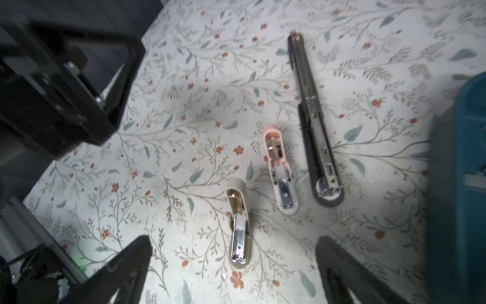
Which would be the incorrect pick if the instruction was 'take the one on the left in this view', the long black stapler at pixel (312, 126) or the beige stapler at pixel (238, 223)?

the long black stapler

If I stand where the camera is, which way do I move my hand to go from the beige stapler at pixel (238, 223) to the long black stapler at pixel (312, 126), right or left?

right

Cropping slivers off the image's lower edge, which object is lost sooner, the beige stapler at pixel (238, 223) or the pink stapler at pixel (280, 168)?

the beige stapler

